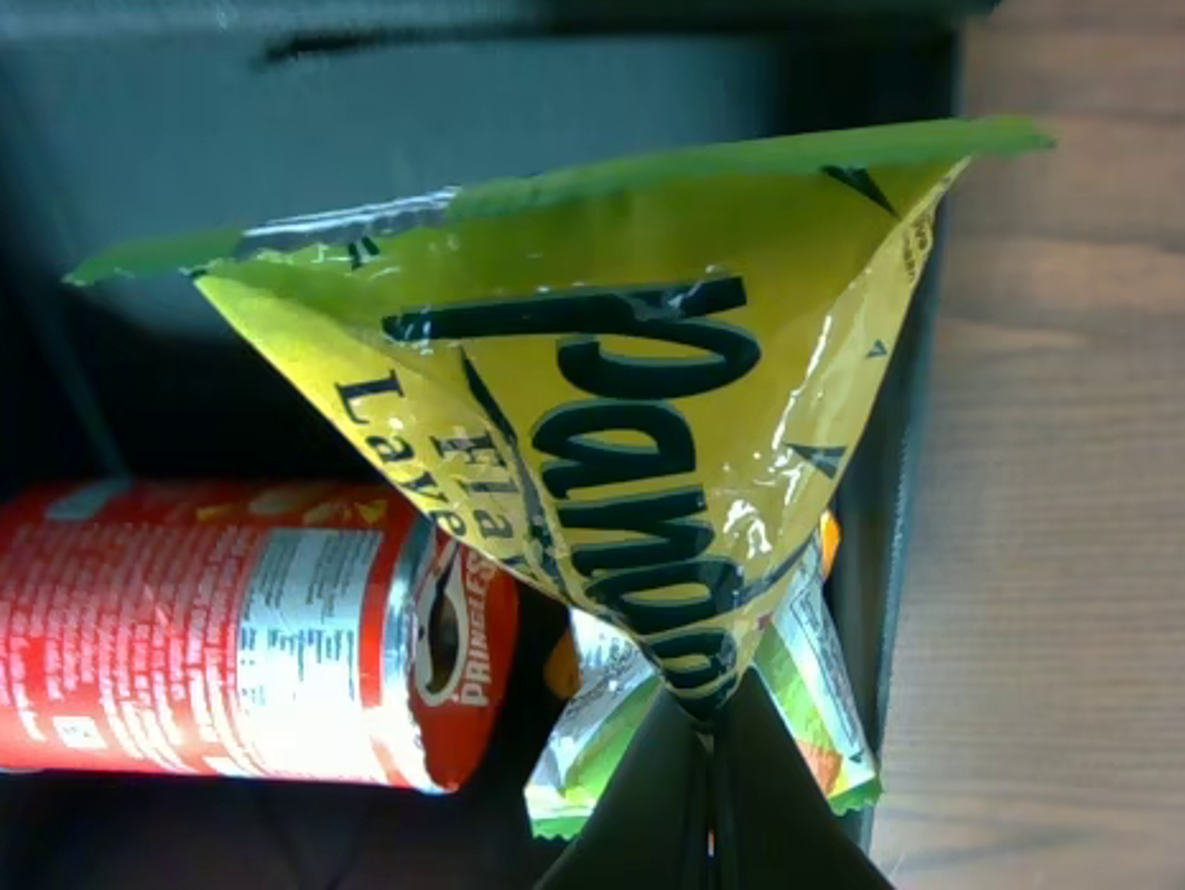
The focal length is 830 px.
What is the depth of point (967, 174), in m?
0.17
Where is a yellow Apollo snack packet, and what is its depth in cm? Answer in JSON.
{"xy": [635, 483], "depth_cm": 7.3}
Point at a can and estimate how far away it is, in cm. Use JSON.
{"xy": [251, 631], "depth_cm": 15.8}
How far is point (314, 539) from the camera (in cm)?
16.8
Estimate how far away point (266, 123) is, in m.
0.17
